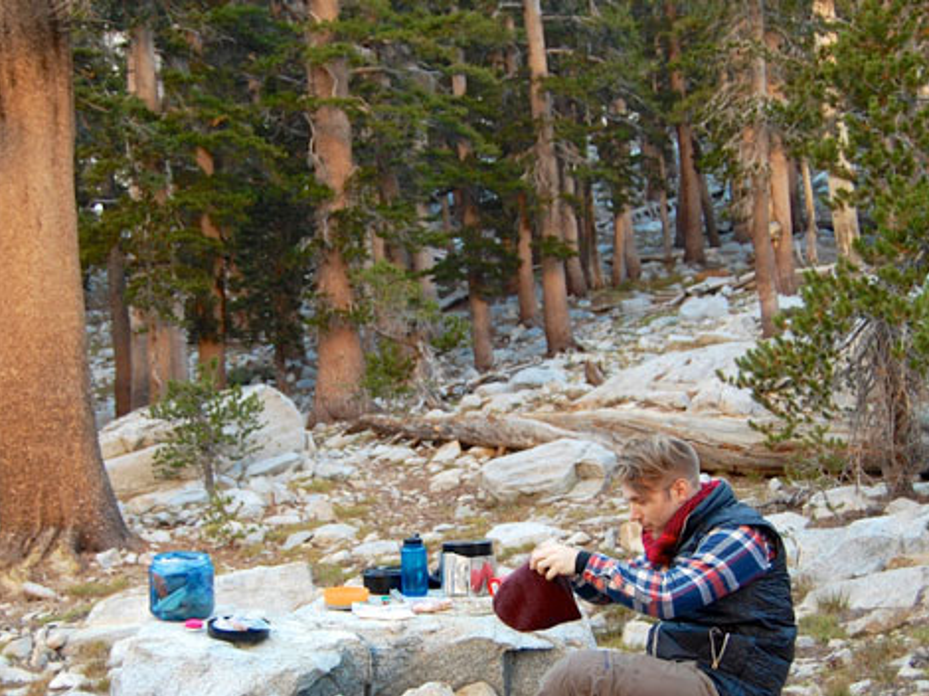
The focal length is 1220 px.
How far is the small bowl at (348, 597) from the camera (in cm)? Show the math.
Opposite edges: (322, 596), (368, 597)
True size: about 25.7 cm
Size in the image = sqrt((368 - 322)^2 + (597 - 596)^2) = 46 px
Depth = focal length * true size / size in the image = 1220 * 25.7 / 46 = 681.6 cm
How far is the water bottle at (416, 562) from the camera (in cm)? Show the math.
Opposite edges: (413, 535), (415, 597)
True size: about 34.2 cm
Size in the image = sqrt((415 - 413)^2 + (597 - 535)^2) = 62 px
Depth = focal length * true size / size in the image = 1220 * 34.2 / 62 = 673.0 cm
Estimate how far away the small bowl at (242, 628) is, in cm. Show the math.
Opposite edges: (206, 627), (270, 632)
True size: about 32.3 cm
Size in the image = sqrt((270 - 206)^2 + (632 - 627)^2) = 64 px
Depth = focal length * true size / size in the image = 1220 * 32.3 / 64 = 615.7 cm
